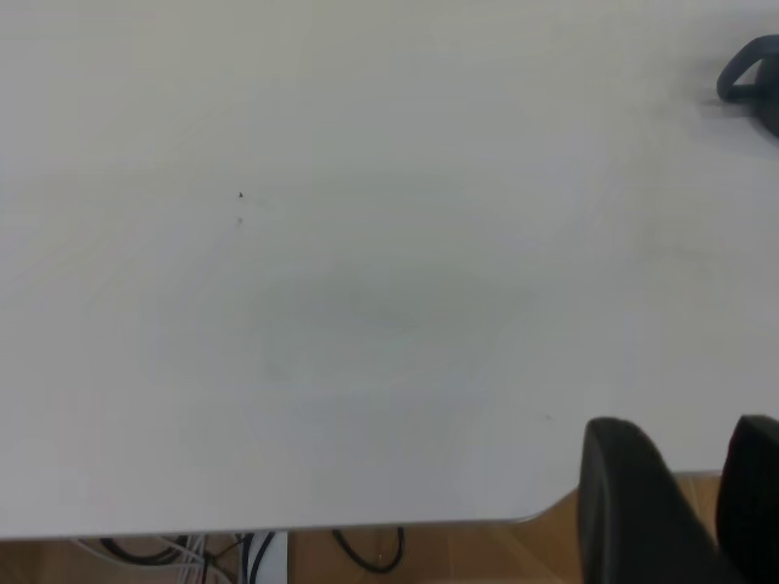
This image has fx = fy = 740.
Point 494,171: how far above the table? 0.0 centimeters
